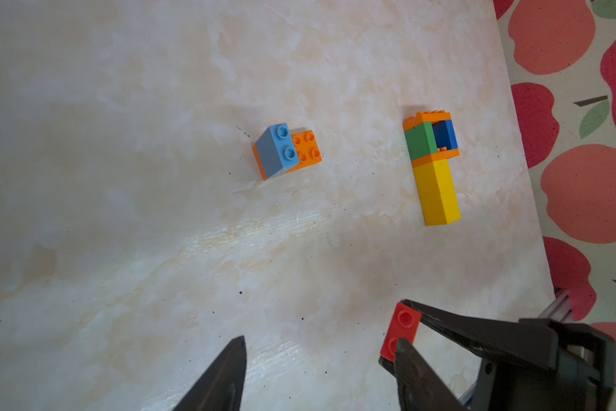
Input: Starting above the green brick @ (418, 136), does the gripper need to move right in the image to reach the blue brick @ (278, 159)?
a. yes b. no
Output: b
Input: Which side of the green brick @ (418, 136), left or right as the camera sees it, would you poke so that it slides closer to the blue brick @ (278, 159)?
a. right b. left
Output: a
Input: Someone says the blue brick @ (278, 159) is farther from the camera than the green brick @ (418, 136). Are they right?
a. no b. yes
Output: a
Input: Would the blue brick @ (278, 159) need a longer hook than the green brick @ (418, 136) to pull it in to the camera?
a. yes b. no
Output: b
